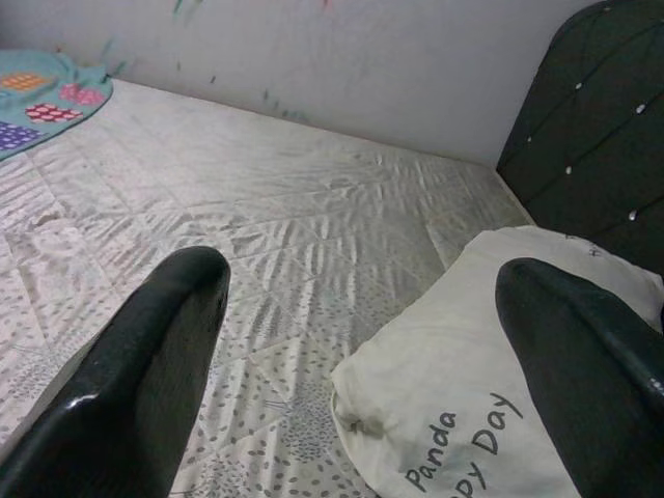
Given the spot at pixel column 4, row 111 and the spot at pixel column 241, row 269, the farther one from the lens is the spot at pixel column 4, row 111.
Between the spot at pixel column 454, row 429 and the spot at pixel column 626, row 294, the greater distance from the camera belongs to the spot at pixel column 626, row 294.
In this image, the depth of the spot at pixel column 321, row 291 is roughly 68.3 cm.
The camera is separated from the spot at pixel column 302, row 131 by 133.9 cm.
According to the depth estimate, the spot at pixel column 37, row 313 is 51.8 cm from the camera.
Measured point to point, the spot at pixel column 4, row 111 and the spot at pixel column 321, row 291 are 87.5 cm apart.
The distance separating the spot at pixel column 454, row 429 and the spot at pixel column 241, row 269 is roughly 41.2 cm.
